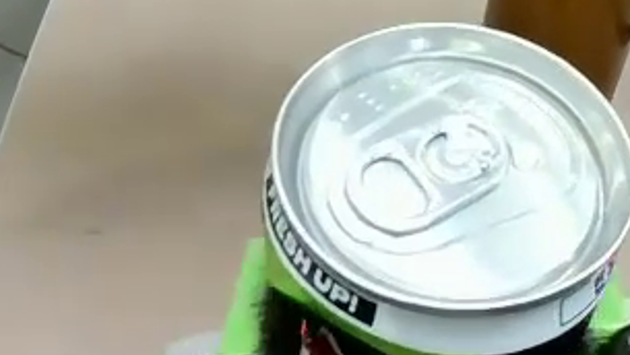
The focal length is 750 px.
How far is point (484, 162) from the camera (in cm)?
10.5
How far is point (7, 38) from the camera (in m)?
1.554
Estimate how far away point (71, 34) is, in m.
0.306
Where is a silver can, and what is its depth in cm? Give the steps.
Location: (453, 178)
Opposite edges: (273, 138), (623, 238)
Apparent size = √((623 - 273)² + (238 - 138)²) = 364 px
True size ≈ 5.1 cm
Distance from the camera = focal length · true size / apparent size = 750 · 5.1 / 364 = 10.5 cm
